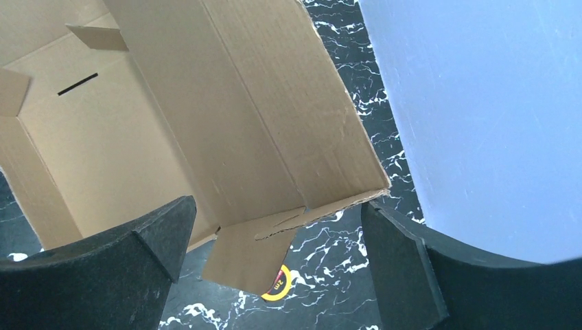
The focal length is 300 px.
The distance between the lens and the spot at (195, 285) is 427 mm.
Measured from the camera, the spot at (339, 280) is 500 mm away.
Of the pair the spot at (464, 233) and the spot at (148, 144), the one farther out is the spot at (464, 233).
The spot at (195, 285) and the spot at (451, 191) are 449 mm apart.
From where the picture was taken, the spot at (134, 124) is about 412 mm away.
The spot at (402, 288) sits 96 mm from the camera.
